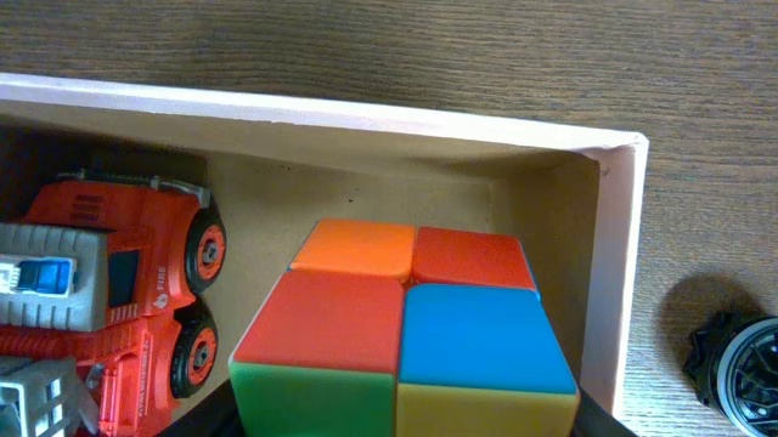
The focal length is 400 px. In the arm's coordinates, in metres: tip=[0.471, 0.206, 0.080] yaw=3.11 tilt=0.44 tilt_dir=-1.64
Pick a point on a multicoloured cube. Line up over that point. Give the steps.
Multicoloured cube: pixel (336, 378)
Going straight down, the gripper lands at: (384, 361)
Error right in the image ≈ -0.007 m
Error up in the image ≈ 0.010 m (measured parallel to the ground, though from here the point appears below the landing spot)
Image right, in the arm's axes = (cos(yaw), sin(yaw)) = (cos(3.11), sin(3.11)) = (-1.000, 0.032)
Image up, in the arm's axes = (-sin(yaw), cos(yaw)) = (-0.032, -1.000)
Move = error right · image right + error up · image up = -0.007 · (-1.000, 0.032) + 0.010 · (-0.032, -1.000) = (0.007, -0.010) m
Goal = tip + move = (0.471, 0.206) + (0.007, -0.010) = (0.478, 0.196) m
Length of the move = √(0.007² + (-0.010)²) = 0.012 m
Already lined up (within 0.02 m)? 0.012 < 0.02, so yes
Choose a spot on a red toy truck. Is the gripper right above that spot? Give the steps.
Red toy truck: pixel (112, 250)
Going straight down, the gripper lands at: (384, 361)
Error right in the image ≈ -0.083 m
Error up in the image ≈ 0.024 m
Image right, in the arm's axes = (cos(yaw), sin(yaw)) = (cos(3.11), sin(3.11)) = (-1.000, 0.032)
Image up, in the arm's axes = (-sin(yaw), cos(yaw)) = (-0.032, -1.000)
Move = error right · image right + error up · image up = -0.083 · (-1.000, 0.032) + 0.024 · (-0.032, -1.000) = (0.082, -0.027) m
Goal = tip + move = (0.471, 0.206) + (0.082, -0.027) = (0.553, 0.179) m
Length of the move = √(0.082² + (-0.027)²) = 0.086 m
Lined up (within 0.02 m)? 0.086 ≥ 0.02, so no
